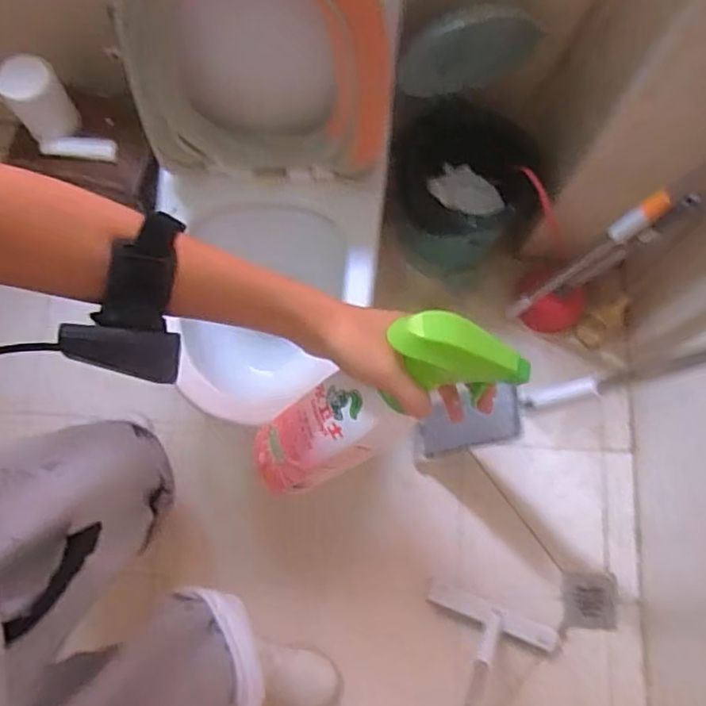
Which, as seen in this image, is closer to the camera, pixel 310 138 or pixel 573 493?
pixel 310 138

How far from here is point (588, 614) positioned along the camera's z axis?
1.26m

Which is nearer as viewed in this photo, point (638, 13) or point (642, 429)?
point (638, 13)

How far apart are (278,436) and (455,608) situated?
82.6cm

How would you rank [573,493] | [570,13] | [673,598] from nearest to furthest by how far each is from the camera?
[570,13] → [673,598] → [573,493]

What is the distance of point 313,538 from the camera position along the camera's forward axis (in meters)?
1.27

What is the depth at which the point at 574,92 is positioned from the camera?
1.16m

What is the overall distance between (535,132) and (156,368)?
1.09m

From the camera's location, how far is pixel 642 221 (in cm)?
96.7

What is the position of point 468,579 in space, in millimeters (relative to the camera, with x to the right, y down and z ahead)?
(230, 451, 1242)

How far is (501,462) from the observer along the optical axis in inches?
52.13

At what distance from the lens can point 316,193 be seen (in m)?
1.03

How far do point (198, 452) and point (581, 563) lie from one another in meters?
0.84

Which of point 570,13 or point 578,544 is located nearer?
point 570,13

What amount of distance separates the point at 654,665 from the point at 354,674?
1.913 feet

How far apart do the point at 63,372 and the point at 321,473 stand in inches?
41.06

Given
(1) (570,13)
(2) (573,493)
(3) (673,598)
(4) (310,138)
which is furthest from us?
(2) (573,493)

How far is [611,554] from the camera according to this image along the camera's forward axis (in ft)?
4.24

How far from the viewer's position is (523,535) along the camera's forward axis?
1.30m

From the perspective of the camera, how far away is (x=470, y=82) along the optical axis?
112.8cm

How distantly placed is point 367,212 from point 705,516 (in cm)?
81.2

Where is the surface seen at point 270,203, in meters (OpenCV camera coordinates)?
(-0.139, -0.254, 1.059)

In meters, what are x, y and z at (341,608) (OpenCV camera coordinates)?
(-0.022, 0.500, 1.220)
